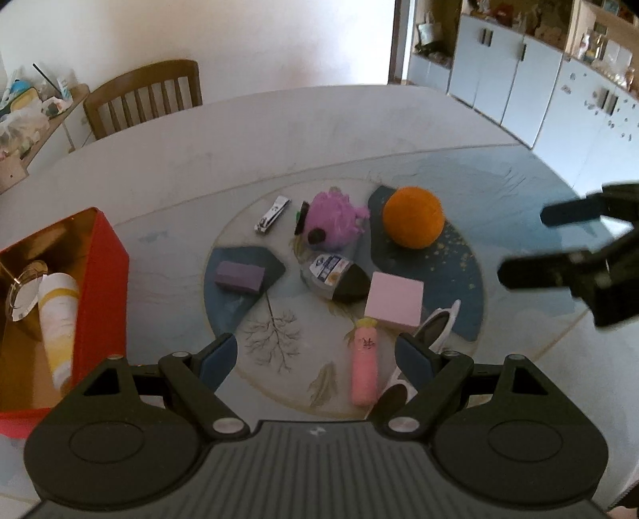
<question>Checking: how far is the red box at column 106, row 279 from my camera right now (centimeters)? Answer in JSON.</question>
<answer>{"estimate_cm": 20}</answer>
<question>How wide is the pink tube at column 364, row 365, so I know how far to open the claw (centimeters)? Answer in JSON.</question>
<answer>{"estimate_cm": 2}</answer>
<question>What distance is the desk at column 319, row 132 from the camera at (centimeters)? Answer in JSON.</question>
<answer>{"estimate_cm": 40}</answer>
